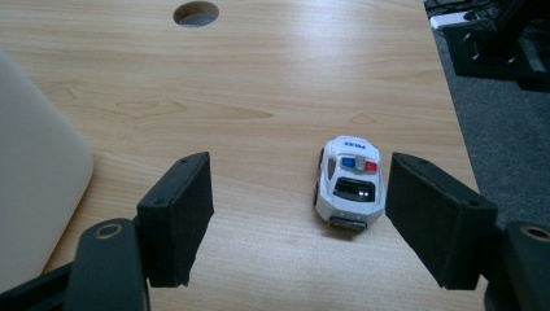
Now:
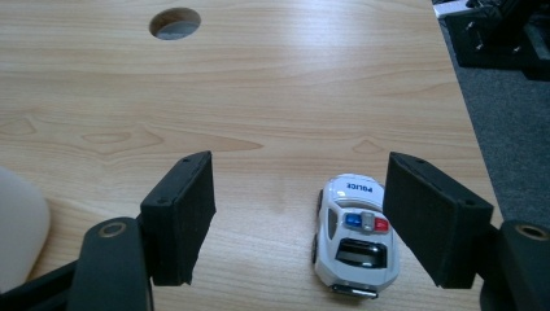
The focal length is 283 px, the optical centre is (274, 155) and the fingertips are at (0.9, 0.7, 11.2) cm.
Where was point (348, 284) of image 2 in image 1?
[343, 215]
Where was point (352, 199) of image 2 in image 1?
[349, 152]
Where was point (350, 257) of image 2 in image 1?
[345, 194]
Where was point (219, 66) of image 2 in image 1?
[235, 50]
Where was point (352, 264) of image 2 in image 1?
[346, 199]
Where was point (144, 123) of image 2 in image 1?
[170, 94]
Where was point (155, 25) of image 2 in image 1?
[177, 15]
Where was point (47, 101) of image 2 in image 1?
[85, 74]
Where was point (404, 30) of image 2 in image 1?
[397, 26]
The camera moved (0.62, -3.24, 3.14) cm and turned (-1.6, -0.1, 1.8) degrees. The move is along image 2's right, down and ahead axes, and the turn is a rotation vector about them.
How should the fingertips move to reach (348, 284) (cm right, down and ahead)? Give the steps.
Match in image 1: (343, 215)
Lens distortion: small
Corrected for the turn = (343, 215) rotated by (1.6, 0.1, -1.8) degrees = (345, 205)
Disparity in y = 205 - 284 = -79 px
Pixels from centre = 205 - 155 = 50 px
Depth = (focal length * move down - pixels from centre * move ahead) / disparity = (283 * (-3.24) - 50 * 3.14) / (-79) = (-916.92 - 157) / (-79) = -1073.92 / (-79) = 13.6 cm
Right of the camera = (x - centre x) * depth / focal length = (348 - 274) * 13.6 / 283 = 3.6 cm
Down from the camera = (y - centre y) * depth / focal length = (284 - 155) * 13.6 / 283 = 6.2 cm
Offset = (right, down, depth) - fingertips = (3.6, 6.2, 13.6) - (0.9, 0.7, 11.2) = (2.7, 5.5, 2.4) cm
Between the fingers? no
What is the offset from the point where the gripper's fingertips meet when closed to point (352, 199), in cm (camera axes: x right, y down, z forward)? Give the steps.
Match in image 1: (349, 152)
Lens distortion: small
Corrected for the turn = (349, 152) rotated by (1.6, 0.1, -1.8) degrees = (349, 142)
Disparity in y = 142 - 199 = -57 px
Pixels from centre = 142 - 155 = -13 px
Depth = (focal length * move down - pixels from centre * move ahead) / disparity = (283 * (-3.24) - (-13) * 3.14) / (-57) = (-916.92 - (-40.82)) / (-57) = -876.1 / (-57) = 15.4 cm
Right of the camera = (x - centre x) * depth / focal length = (352 - 274) * 15.4 / 283 = 4.2 cm
Down from the camera = (y - centre y) * depth / focal length = (199 - 155) * 15.4 / 283 = 2.4 cm
Offset = (right, down, depth) - fingertips = (4.2, 2.4, 15.4) - (0.9, 0.7, 11.2) = (3.3, 1.7, 4.2) cm
Between the fingers? no
